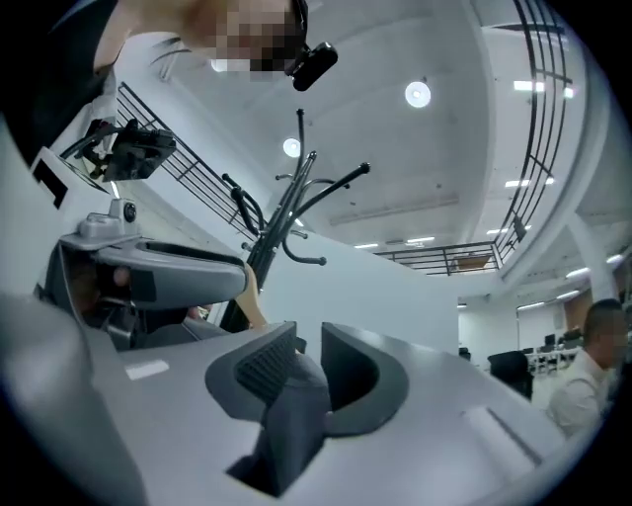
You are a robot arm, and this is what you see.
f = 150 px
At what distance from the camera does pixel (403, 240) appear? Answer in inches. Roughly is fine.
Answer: 233 inches
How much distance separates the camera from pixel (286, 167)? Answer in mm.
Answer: 4444 millimeters
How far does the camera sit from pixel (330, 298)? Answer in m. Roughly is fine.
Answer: 2.50 meters
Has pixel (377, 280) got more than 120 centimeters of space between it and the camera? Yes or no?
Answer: Yes
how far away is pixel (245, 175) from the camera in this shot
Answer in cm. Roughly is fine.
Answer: 403 centimeters
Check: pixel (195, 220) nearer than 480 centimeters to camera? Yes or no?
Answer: Yes
